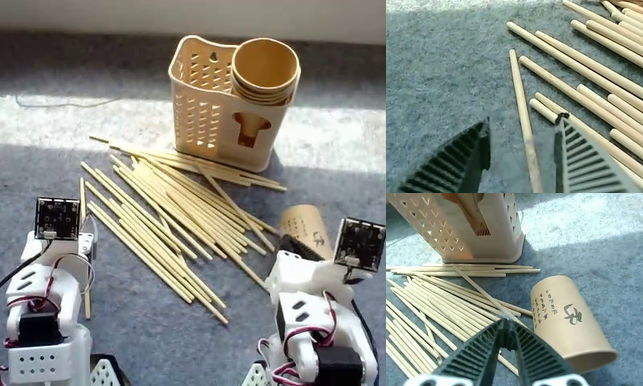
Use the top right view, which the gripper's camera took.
Q1. What distance is the lone chopstick located at (525,128) from the camera at?
A1. 18.8 cm

Q2. is pixel (584,11) further away than 40 cm from cam
A2. nope

Q3. pixel (569,164) vs pixel (543,17), which is further away
A3. pixel (543,17)

Q4. How far away does pixel (449,61) sit from the point where this was shot?
A4. 22.4 cm

Q5. Please identify which of pixel (399,130) and pixel (597,157) is nearest the camera.
A5. pixel (597,157)

